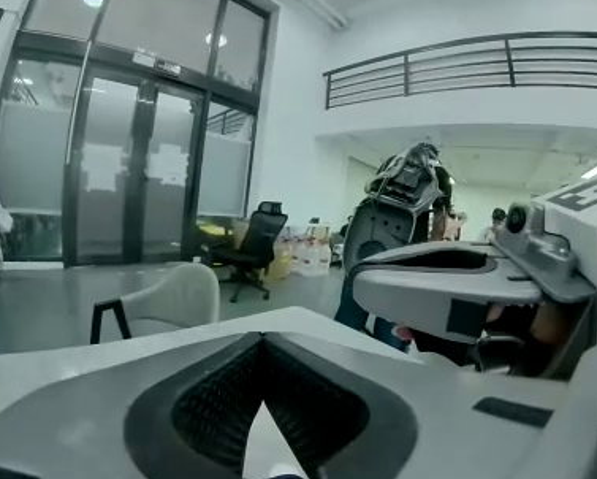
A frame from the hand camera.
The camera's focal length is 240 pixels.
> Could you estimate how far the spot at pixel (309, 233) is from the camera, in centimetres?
~371.1 cm.
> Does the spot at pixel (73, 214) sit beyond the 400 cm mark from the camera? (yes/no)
No.
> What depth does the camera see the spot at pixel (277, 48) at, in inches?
~120.2 in.
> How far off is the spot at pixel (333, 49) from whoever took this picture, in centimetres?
~372.6 cm.
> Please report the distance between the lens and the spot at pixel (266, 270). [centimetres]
~292.8 cm.
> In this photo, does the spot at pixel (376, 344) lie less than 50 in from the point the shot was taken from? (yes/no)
Yes.
